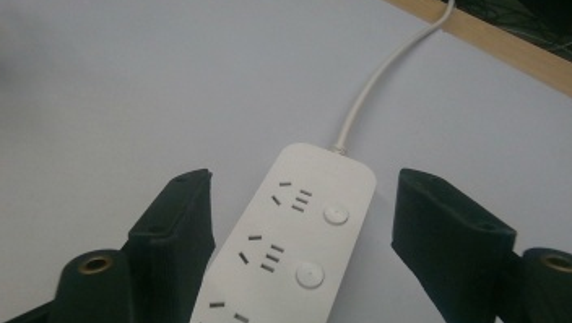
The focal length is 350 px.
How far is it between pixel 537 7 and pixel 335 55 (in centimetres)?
191.9

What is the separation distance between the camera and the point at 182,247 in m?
0.072

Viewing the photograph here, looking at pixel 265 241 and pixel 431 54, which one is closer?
pixel 265 241

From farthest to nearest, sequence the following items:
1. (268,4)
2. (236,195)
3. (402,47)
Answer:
(268,4) → (402,47) → (236,195)

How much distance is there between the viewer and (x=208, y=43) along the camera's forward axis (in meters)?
0.373

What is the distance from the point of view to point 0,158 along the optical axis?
0.850 feet

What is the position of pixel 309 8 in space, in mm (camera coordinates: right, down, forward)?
(27, -181, 425)

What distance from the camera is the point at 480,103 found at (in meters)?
0.337

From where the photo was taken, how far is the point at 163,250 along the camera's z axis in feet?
0.218

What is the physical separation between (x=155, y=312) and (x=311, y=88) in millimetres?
287

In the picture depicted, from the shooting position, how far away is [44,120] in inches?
11.32

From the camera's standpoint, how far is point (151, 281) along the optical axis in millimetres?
68

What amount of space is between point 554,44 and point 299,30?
180.3cm

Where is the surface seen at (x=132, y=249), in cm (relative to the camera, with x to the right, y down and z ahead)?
(-3.0, 1.7, 6.8)

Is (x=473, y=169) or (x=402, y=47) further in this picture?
(x=402, y=47)

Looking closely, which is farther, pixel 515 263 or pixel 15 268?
pixel 15 268

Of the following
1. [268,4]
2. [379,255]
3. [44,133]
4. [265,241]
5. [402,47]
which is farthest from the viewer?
[268,4]

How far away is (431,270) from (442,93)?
29.5 cm

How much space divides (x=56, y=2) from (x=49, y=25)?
0.052 m

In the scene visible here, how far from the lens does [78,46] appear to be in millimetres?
357

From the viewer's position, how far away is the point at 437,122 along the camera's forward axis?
1.039 feet

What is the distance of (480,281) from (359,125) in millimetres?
243

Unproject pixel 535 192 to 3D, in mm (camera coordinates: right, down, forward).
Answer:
(189, 24, 277)
